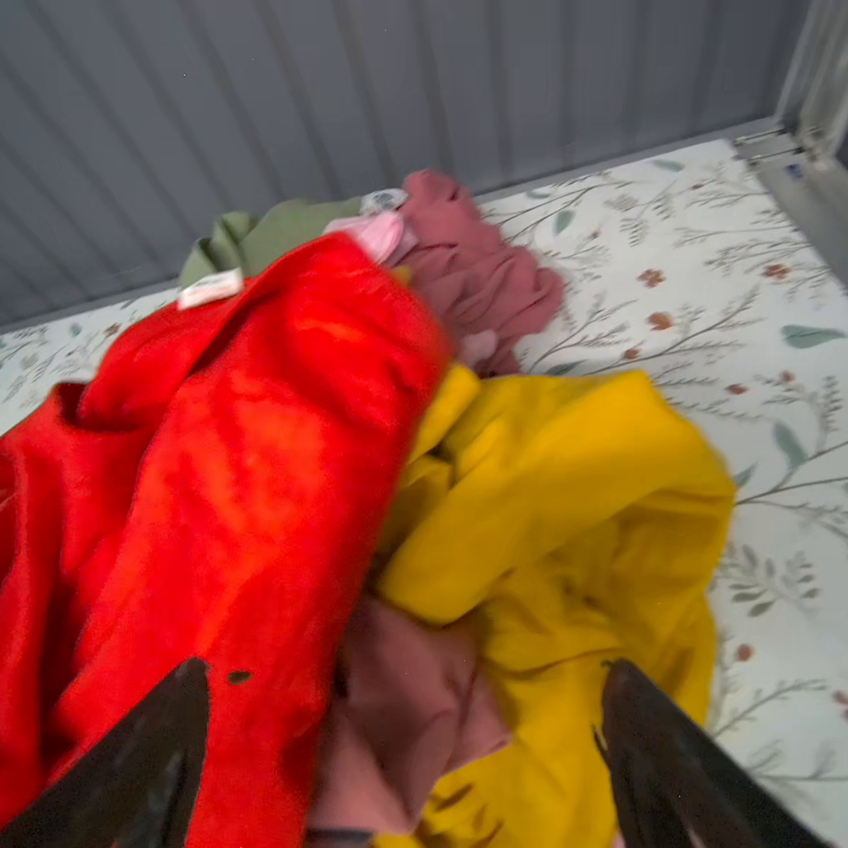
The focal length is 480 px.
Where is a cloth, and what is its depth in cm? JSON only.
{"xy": [555, 528], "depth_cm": 19.2}
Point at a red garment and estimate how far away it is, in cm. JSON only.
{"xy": [159, 528], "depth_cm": 18.1}
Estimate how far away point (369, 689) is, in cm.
17.5
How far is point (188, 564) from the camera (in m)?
0.18
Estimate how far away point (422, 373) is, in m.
0.20
